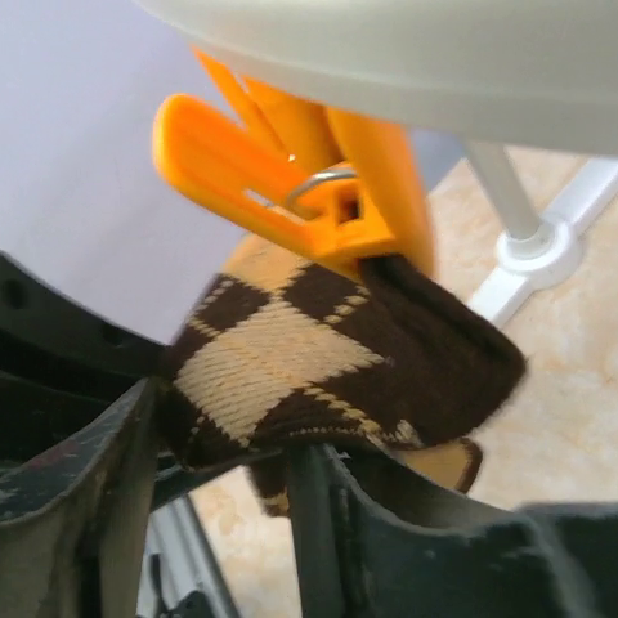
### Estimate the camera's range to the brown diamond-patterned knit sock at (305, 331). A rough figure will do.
Maybe 5 in.

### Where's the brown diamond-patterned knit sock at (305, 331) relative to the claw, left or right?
Going by the photo, right.

